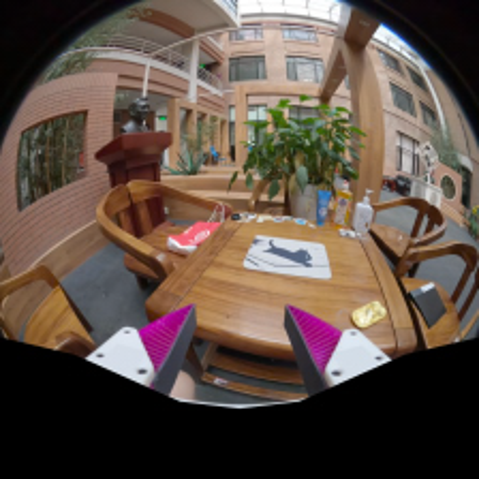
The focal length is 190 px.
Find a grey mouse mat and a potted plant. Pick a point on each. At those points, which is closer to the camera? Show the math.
Grey mouse mat: pixel (285, 261), depth ≈ 54.9 cm
Potted plant: pixel (300, 150), depth ≈ 106.2 cm
Compare the depths: 54.9 < 106.2
Closer: grey mouse mat
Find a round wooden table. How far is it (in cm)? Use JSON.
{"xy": [246, 311], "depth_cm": 38.5}
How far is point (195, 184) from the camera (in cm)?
253.6
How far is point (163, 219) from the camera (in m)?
1.925
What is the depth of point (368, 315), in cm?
32.7
